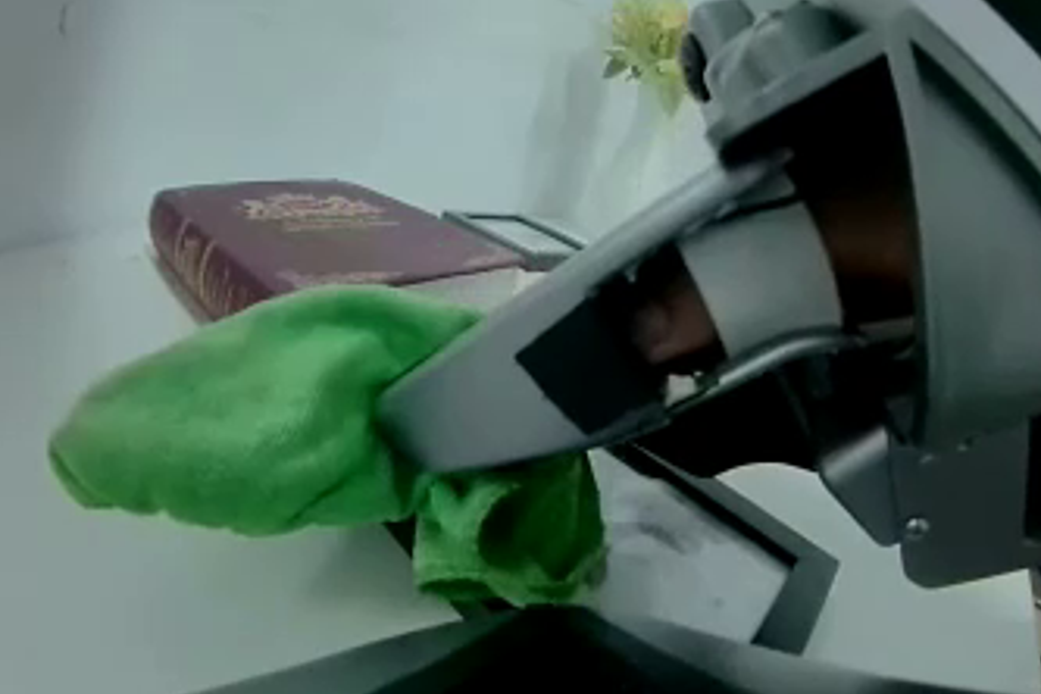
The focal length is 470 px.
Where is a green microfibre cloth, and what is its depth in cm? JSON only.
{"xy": [242, 426], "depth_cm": 10.9}
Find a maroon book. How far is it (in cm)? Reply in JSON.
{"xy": [242, 245], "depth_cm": 20.3}
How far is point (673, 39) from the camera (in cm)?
43.1
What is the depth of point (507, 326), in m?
0.096
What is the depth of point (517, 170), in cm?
56.7
